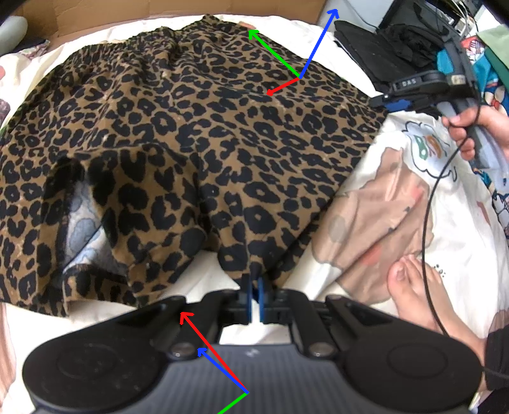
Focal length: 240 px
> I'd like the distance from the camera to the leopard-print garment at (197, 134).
20.5 cm
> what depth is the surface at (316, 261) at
19.8 cm
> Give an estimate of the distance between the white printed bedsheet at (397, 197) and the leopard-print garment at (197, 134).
23.8 cm
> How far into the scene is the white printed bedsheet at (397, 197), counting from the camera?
24.6 cm
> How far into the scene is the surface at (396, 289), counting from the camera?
20.9 cm
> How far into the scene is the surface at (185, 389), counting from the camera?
4.2 cm
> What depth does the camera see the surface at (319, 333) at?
6.5 cm
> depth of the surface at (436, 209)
27.0 cm
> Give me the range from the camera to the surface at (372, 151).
26.7 cm
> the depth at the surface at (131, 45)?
23.9 cm
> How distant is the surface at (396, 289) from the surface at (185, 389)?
24.0 cm
